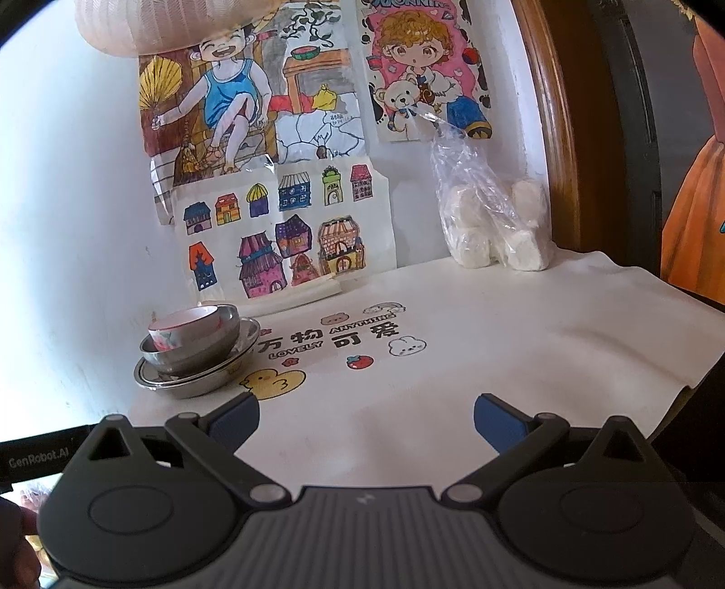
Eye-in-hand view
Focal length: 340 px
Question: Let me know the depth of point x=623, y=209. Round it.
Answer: Its depth is about 23 in.

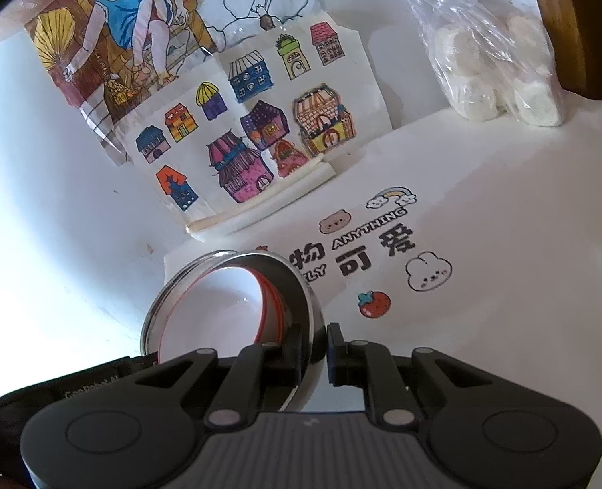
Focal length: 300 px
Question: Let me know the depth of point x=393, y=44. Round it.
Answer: Its depth is about 14 in.

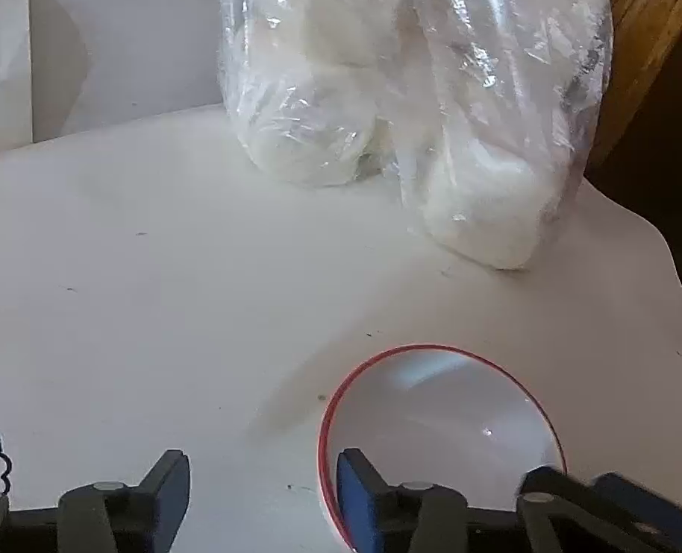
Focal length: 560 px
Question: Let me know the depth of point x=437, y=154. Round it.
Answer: Its depth is about 10 in.

